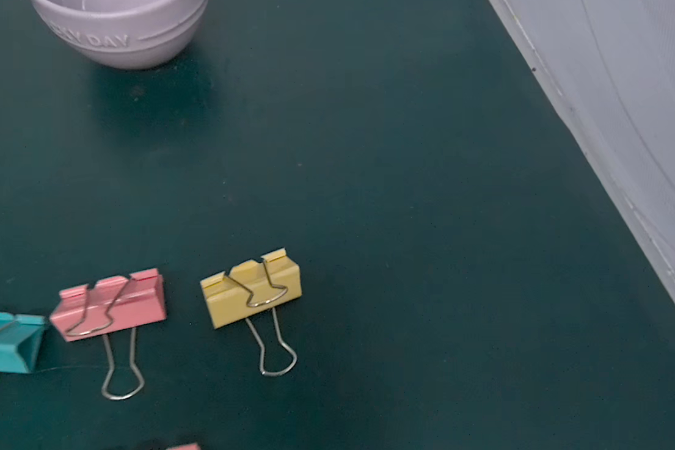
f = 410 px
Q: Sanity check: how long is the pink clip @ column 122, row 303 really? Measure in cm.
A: approximately 5.7 cm
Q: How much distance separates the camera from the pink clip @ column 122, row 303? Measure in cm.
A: approximately 21.5 cm
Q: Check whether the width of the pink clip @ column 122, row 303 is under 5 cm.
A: yep
